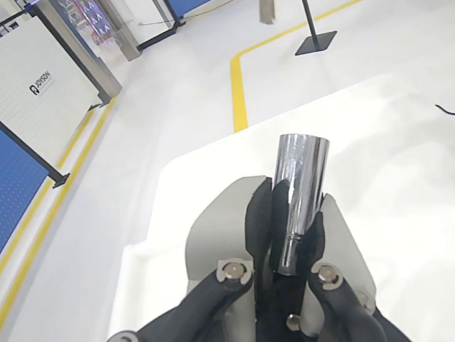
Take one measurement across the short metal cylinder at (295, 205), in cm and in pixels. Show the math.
Actual size ≈ 5.2 cm
Edges: (288, 275), (304, 134)
Size in the image = √((304 − 288)² + (275 − 134)²) = 142 px
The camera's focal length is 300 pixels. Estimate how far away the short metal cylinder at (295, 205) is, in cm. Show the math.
Distance from the camera = focal length × actual size / size in the image = 300 × 5.2 / 142 = 11.0 cm
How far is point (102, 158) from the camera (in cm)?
259.4
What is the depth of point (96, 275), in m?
1.58
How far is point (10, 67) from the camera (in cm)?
246.8
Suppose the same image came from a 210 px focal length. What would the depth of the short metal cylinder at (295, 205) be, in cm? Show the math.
Distance from the camera = focal length × actual size / size in the image = 210 × 5.2 / 142 = 7.7 cm
